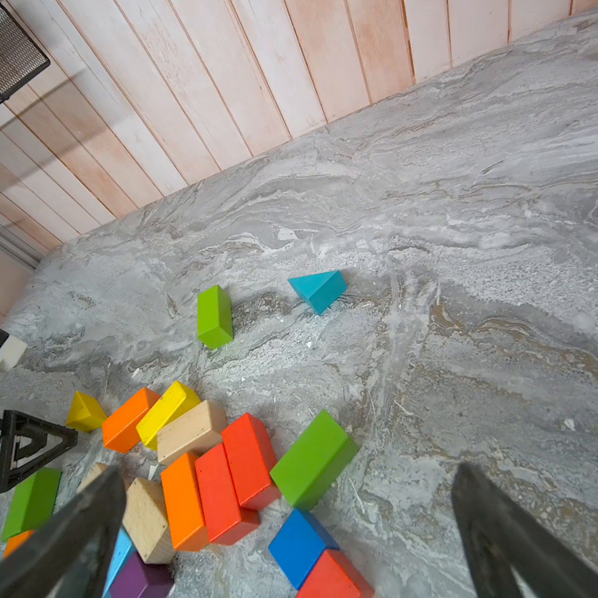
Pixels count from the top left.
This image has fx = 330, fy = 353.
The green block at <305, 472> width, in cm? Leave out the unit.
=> 3.8
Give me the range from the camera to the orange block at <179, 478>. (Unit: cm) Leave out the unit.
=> 28.2
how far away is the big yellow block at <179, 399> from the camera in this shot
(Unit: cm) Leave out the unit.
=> 33.3
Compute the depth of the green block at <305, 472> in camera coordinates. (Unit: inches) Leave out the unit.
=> 9.4
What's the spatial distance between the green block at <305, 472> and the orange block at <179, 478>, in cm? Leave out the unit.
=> 11.6
